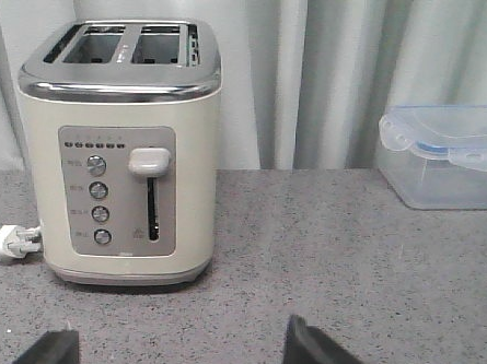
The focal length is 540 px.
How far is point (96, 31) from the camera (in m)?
0.53
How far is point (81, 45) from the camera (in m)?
0.49
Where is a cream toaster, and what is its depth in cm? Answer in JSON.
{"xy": [119, 93], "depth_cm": 36.4}
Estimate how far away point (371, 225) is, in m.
0.56
